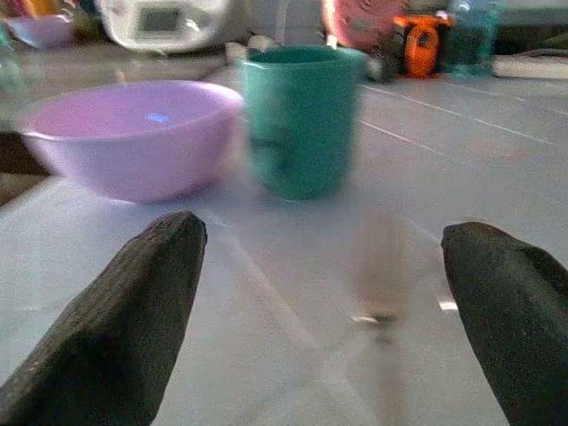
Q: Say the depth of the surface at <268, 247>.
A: It's about 21.1 centimetres away.
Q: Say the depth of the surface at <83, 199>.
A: It's about 26.3 centimetres away.
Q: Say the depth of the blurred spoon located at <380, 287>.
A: It's about 18.0 centimetres away.
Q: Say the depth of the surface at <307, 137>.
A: It's about 22.2 centimetres away.
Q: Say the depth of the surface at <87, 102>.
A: It's about 28.7 centimetres away.
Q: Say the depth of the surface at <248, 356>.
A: It's about 14.9 centimetres away.
